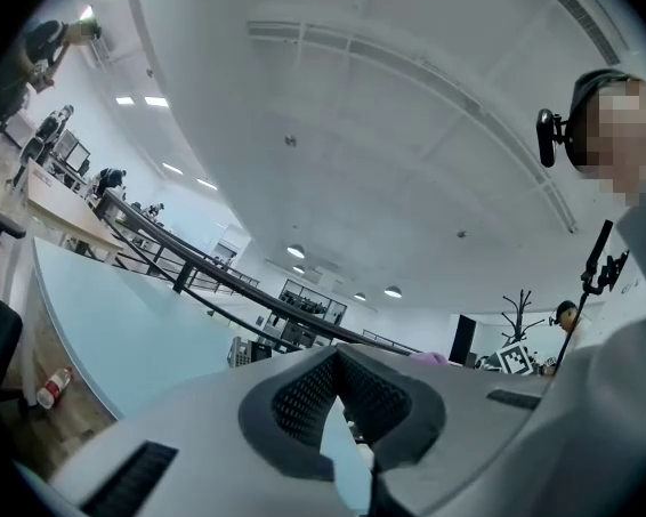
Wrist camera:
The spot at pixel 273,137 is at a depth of 2.90 m.
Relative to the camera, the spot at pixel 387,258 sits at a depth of 4.65 m.
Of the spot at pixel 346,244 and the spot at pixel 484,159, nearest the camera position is the spot at pixel 484,159.
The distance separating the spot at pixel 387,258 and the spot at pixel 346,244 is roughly 1.28 m.
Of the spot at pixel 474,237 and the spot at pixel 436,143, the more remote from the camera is the spot at pixel 474,237.
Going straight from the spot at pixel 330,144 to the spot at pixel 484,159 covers 2.44 m.
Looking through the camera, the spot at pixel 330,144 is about 2.68 m away.
